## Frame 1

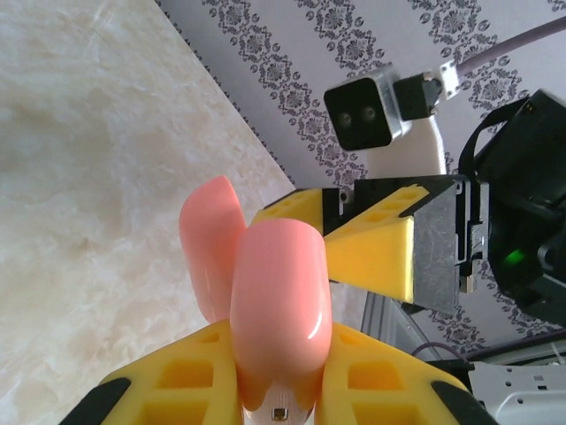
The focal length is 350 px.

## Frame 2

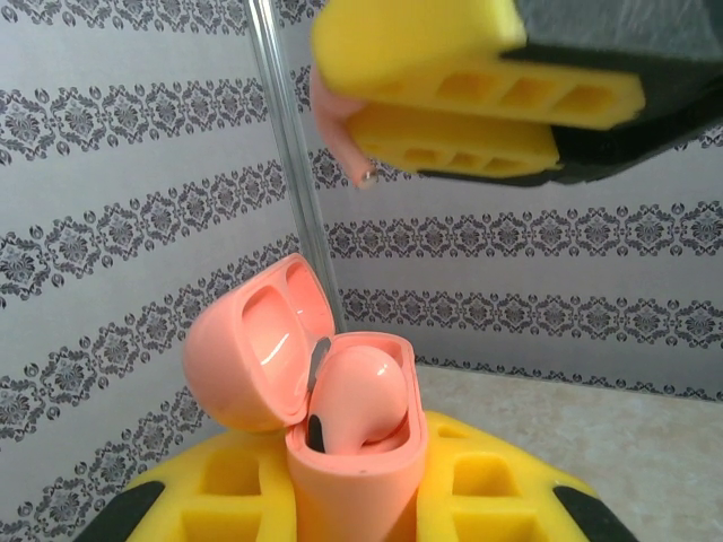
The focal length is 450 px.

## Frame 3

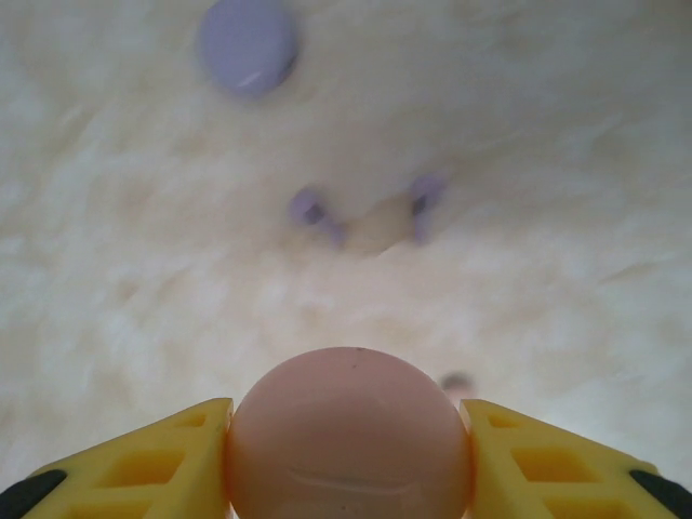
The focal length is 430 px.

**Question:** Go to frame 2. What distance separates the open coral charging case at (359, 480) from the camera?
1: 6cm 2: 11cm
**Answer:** 1: 6cm

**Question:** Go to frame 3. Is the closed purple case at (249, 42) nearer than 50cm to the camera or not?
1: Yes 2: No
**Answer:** 1: Yes

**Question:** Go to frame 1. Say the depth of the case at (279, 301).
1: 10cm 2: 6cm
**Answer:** 2: 6cm

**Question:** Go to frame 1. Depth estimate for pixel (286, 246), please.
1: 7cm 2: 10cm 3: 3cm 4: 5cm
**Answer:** 1: 7cm

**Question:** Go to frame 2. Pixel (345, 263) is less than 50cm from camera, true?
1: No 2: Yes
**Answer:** 1: No

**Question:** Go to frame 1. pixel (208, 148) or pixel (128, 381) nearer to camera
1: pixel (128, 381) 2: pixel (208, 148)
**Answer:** 1: pixel (128, 381)

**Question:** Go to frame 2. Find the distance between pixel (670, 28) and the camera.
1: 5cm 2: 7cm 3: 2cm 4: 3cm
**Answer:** 2: 7cm

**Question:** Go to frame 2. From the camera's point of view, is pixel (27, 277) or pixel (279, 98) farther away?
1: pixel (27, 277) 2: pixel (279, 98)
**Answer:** 2: pixel (279, 98)

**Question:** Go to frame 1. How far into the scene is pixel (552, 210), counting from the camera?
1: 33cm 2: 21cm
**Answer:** 2: 21cm

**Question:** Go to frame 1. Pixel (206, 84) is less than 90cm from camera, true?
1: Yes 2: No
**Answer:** 1: Yes

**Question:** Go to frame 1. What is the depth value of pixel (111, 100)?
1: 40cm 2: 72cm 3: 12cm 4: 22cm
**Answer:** 1: 40cm

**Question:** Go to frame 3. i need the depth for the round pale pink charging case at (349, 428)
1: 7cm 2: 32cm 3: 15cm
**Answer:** 1: 7cm

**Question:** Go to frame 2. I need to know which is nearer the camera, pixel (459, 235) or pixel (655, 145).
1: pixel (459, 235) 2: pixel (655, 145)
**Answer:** 2: pixel (655, 145)

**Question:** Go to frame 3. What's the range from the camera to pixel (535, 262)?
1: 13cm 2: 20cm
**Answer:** 2: 20cm

